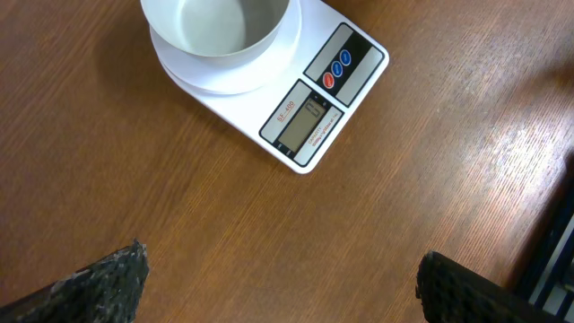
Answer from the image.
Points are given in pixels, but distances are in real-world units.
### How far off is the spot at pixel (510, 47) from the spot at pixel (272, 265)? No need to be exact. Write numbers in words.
three hundred thirty-nine millimetres

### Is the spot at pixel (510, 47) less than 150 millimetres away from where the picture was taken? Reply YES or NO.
NO

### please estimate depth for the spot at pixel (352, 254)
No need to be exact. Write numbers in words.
two hundred eighty-four millimetres

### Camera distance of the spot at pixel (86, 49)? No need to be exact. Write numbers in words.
three hundred eight millimetres

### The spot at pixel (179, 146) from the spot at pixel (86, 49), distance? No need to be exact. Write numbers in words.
one hundred forty-nine millimetres

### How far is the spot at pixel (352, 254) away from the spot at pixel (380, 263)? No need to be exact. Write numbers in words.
twenty-eight millimetres

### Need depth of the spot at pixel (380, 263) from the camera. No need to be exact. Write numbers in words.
two hundred eighty-three millimetres

